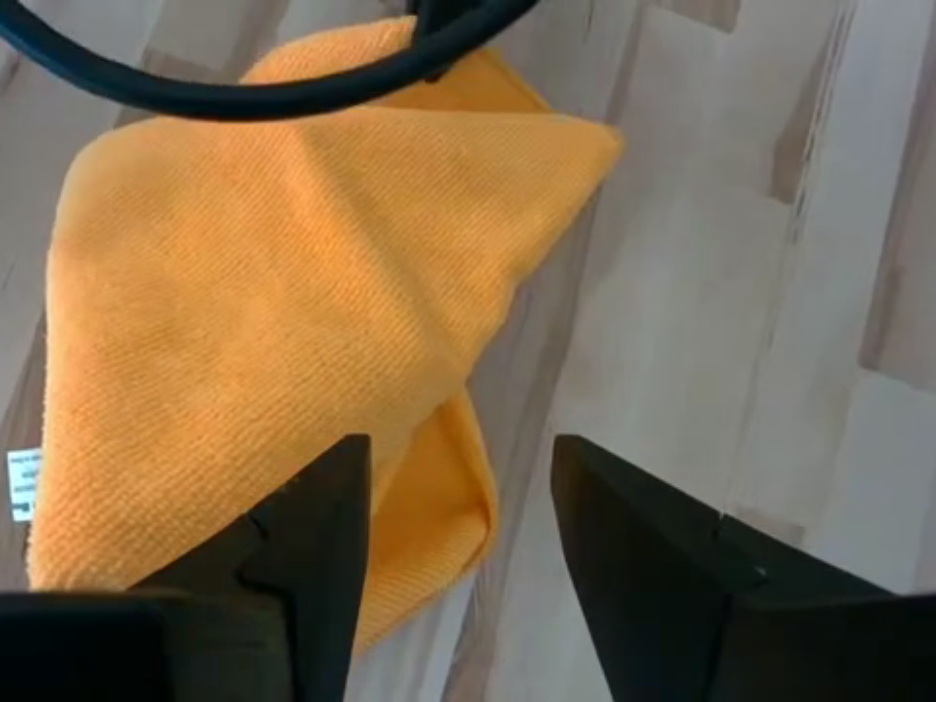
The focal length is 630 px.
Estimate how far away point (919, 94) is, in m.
0.275
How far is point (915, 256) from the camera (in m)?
0.268
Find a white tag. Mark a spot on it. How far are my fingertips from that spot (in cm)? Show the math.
Where the fingertips would meet: pixel (472, 466), depth ≈ 11.0 cm
White tag: pixel (22, 459), depth ≈ 21.6 cm
Forward = object depth − fingertip depth = 21.6 − 11.0 = 10.6 cm
Right of the fingertips ≈ -14.5 cm
Down from the fingertips ≈ 1.7 cm
Total distance = √(forward² + right² + down²) = √(10.6² + (-14.5)² + 1.7²) = 18.0 cm
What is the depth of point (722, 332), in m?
0.254
